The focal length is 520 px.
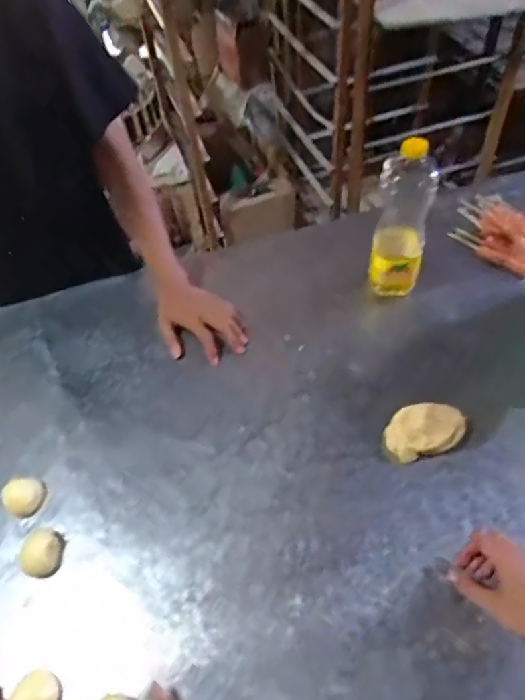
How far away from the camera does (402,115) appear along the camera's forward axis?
192.1 centimetres

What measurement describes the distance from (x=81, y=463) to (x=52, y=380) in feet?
0.54

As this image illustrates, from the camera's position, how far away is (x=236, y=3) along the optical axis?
1.89 m

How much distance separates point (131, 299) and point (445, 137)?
162.4cm

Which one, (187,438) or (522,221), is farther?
(522,221)

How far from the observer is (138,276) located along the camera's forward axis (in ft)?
3.12

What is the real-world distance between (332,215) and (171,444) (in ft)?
4.59

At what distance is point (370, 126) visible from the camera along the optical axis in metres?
2.01

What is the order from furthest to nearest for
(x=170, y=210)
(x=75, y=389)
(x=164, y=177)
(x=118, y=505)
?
(x=170, y=210), (x=164, y=177), (x=75, y=389), (x=118, y=505)

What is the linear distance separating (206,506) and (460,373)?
412 millimetres

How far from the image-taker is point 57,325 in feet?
2.89

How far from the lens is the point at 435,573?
0.64 metres

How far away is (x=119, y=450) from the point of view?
0.73 m

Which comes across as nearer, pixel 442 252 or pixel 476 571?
pixel 476 571

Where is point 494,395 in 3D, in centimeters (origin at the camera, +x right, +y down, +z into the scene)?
(33.4, 6.6, 75.4)

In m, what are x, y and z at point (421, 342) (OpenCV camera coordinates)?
(0.243, -0.012, 0.800)

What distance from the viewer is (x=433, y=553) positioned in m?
0.63

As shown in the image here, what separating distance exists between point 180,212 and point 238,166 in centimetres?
39.4

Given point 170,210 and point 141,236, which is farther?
point 170,210

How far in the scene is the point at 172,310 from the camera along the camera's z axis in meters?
0.83

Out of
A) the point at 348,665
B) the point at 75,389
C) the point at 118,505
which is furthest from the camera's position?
the point at 75,389

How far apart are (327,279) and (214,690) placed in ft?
1.98

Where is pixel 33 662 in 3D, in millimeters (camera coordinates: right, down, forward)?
(-260, 356, 596)
